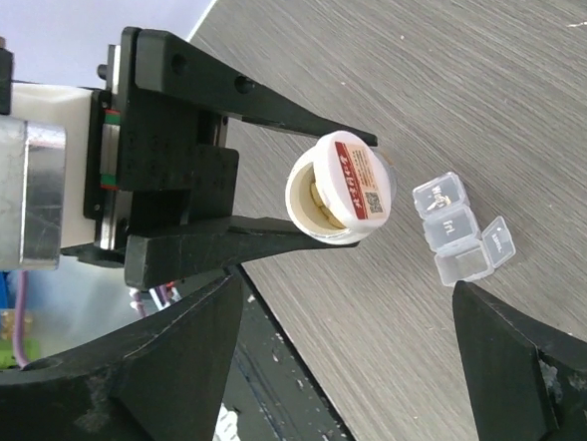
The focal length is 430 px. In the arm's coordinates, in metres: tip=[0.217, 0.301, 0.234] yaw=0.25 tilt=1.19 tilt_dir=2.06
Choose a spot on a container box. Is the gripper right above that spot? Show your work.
Container box: pixel (455, 230)
Going straight down, the gripper lands at: (490, 321)
Gap right in the picture: about -0.017 m
Gap up in the picture: about 0.068 m
Picture right, in the arm's axes = (cos(yaw), sin(yaw)) = (cos(0.25), sin(0.25)) = (0.969, 0.247)
Picture up, in the arm's axes = (-sin(yaw), cos(yaw)) = (-0.247, 0.969)
Move = gap right * picture right + gap up * picture up = -0.017 * (0.969, 0.247) + 0.068 * (-0.247, 0.969) = (-0.033, 0.062) m
New position = tip + move = (0.217, 0.301) + (-0.033, 0.062) = (0.184, 0.363) m
Length of the move = sqrt((-0.033)^2 + 0.062^2) = 0.070 m
Lined up (within 0.02 m)? 0.070 >= 0.02, so no
